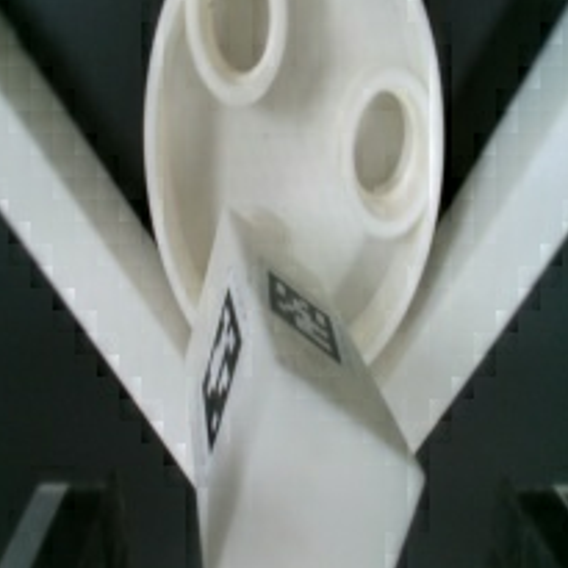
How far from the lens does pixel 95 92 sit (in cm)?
17.4

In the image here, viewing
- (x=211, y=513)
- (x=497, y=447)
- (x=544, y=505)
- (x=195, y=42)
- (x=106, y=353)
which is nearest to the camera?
(x=544, y=505)

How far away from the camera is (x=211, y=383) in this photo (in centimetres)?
12.0

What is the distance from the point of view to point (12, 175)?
14.9 centimetres

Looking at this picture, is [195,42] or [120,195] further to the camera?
[120,195]

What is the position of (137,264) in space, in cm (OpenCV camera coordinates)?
(-5.5, -0.4, 16.4)

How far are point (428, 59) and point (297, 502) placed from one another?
0.09m

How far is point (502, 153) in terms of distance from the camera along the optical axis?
0.16 metres

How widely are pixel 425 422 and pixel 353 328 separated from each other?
3.4cm

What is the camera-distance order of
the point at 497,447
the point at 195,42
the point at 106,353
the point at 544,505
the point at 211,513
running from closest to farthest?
the point at 544,505 → the point at 211,513 → the point at 195,42 → the point at 106,353 → the point at 497,447

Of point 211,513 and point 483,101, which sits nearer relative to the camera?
point 211,513

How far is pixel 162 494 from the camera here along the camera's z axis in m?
0.21

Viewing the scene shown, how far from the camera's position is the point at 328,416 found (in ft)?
0.29

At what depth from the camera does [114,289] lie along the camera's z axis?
15.7 centimetres

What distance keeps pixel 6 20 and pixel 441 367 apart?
181 millimetres

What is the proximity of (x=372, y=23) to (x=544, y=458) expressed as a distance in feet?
0.46

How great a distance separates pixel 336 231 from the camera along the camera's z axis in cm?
17.4

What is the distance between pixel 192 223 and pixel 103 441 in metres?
0.08

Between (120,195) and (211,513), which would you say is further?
(120,195)

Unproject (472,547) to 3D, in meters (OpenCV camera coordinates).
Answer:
(0.090, 0.071, 0.212)

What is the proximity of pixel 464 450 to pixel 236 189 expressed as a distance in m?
0.12

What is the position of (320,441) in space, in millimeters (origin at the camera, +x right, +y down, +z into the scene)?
(7, 18, 88)

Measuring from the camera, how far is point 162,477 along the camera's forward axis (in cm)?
20.5
